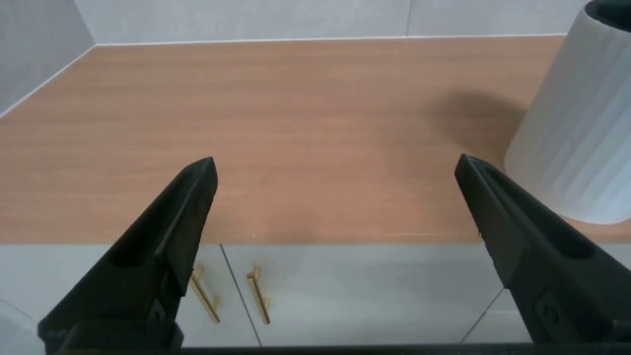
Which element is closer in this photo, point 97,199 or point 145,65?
point 97,199

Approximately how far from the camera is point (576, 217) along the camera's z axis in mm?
358

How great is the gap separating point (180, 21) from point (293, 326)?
711 mm

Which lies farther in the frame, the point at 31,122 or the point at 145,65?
the point at 145,65

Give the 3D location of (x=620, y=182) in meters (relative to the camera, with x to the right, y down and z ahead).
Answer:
(0.311, 0.004, 0.316)

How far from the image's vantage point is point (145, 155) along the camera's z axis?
45.2cm

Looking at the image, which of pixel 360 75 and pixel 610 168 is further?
pixel 360 75

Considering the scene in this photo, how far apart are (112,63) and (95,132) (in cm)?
26.9

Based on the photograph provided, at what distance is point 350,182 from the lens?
406mm

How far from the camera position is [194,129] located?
495 mm

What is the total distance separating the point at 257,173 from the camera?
42.1 cm

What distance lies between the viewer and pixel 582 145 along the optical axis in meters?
0.319

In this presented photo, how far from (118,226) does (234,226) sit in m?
0.134

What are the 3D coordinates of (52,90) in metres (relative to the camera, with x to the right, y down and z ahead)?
(-0.501, -0.171, 0.596)

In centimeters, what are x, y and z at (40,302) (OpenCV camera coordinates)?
(-39.9, 17.9, 45.2)

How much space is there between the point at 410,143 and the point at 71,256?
0.458 metres

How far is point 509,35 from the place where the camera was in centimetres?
77.4

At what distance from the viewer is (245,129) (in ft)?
1.618

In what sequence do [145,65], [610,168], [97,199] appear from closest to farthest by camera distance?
[610,168]
[97,199]
[145,65]

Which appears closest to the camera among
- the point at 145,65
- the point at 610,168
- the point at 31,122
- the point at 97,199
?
the point at 610,168

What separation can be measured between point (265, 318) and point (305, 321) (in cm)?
10.1

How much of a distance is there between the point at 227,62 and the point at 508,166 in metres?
0.561

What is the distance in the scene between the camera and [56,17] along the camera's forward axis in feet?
2.120
